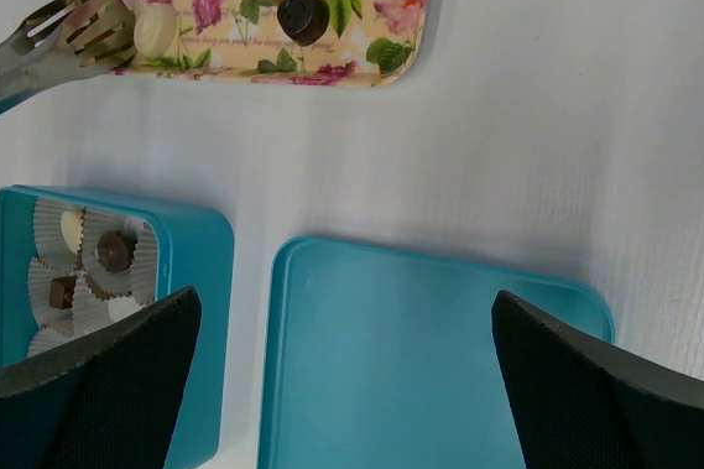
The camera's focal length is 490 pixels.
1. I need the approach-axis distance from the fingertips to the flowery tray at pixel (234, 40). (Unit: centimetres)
About 21.2cm
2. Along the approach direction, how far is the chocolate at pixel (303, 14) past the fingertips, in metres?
About 0.183m
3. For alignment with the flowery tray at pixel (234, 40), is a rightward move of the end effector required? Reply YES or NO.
NO
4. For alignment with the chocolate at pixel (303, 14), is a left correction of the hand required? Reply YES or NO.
YES
